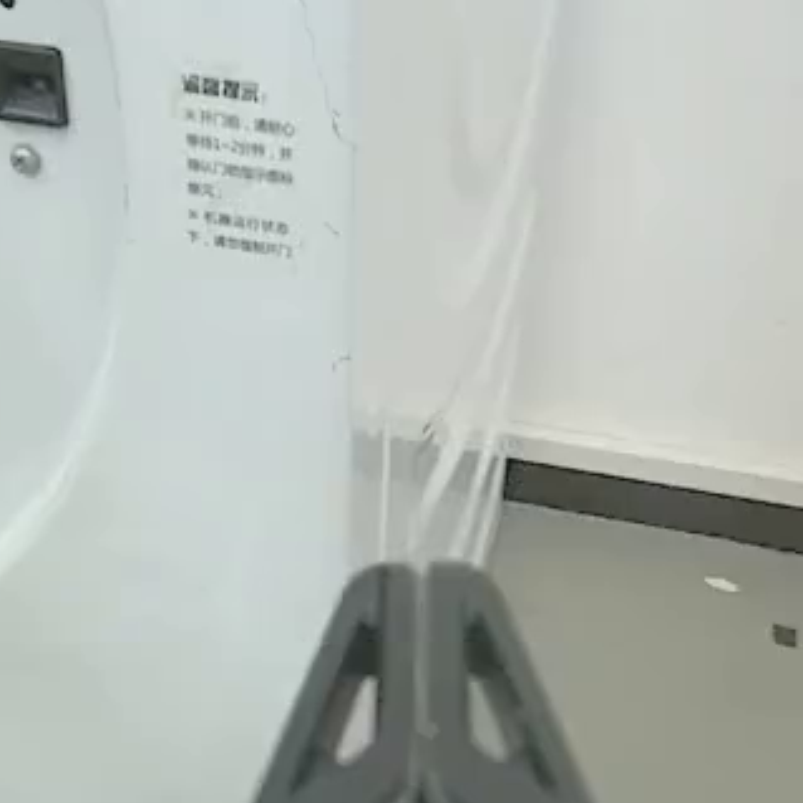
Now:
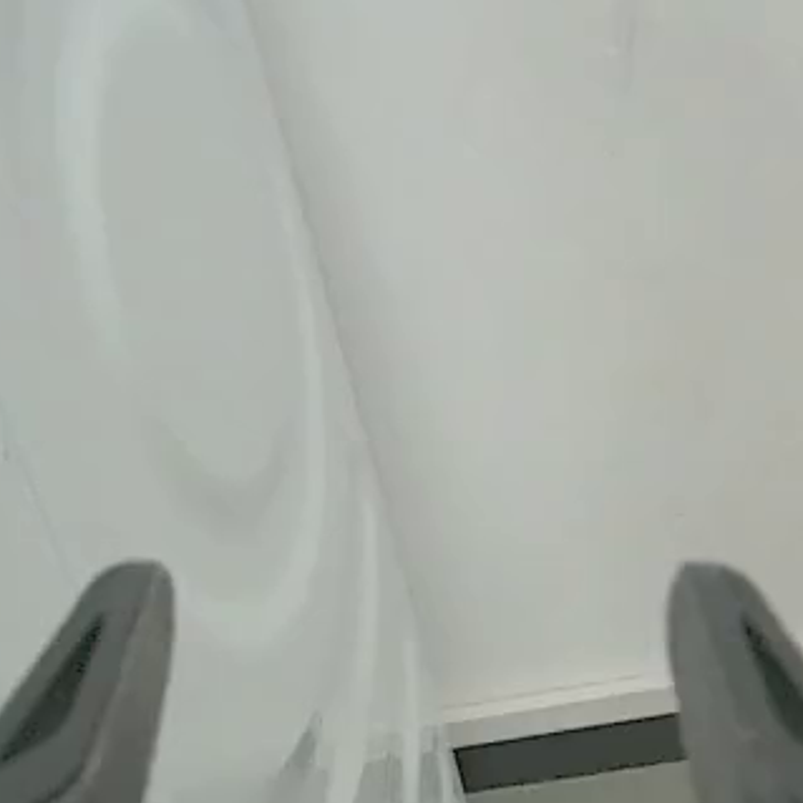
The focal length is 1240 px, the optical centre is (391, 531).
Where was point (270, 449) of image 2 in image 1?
[497, 138]
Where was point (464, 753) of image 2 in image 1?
[514, 465]
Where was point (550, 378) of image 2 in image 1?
[725, 158]
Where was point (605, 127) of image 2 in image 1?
out of view
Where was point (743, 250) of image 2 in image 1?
out of view
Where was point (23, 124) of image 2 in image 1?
out of view
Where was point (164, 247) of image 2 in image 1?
out of view
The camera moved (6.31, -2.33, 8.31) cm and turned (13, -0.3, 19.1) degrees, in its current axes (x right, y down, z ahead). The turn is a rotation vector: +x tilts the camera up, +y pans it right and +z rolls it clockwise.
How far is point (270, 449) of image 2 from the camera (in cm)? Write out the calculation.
Match in image 1: (497, 138)
Lens distortion: small
Without the rotation = (497, 138) rotated by (-13, 0.3, -19.1) degrees = (415, 413)
Shift in x = 415 − 270 = 145 px
Pixels from centre = 415 − 391 = 24 px
Depth = (focal length × move right − pixels from centre × move ahead) ÷ shift = (1240 × 6.31 − 24 × 8.31) ÷ 145 = (7824.4 − 199.44) ÷ 145 = 7624.96 ÷ 145 = 52.6 cm
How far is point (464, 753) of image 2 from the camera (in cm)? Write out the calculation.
Match in image 1: (514, 465)
Lens distortion: small
Without the rotation = (514, 465) rotated by (-13, 0.3, -19.1) degrees = (540, 705)
Shift in x = 540 − 464 = 76 px
Pixels from centre = 540 − 391 = 149 px
Depth = (focal length × move right − pixels from centre × move ahead) ÷ shift = (1240 × 6.31 − 149 × 8.31) ÷ 76 = (7824.4 − 1238.19) ÷ 76 = 6586.21 ÷ 76 = 86.7 cm
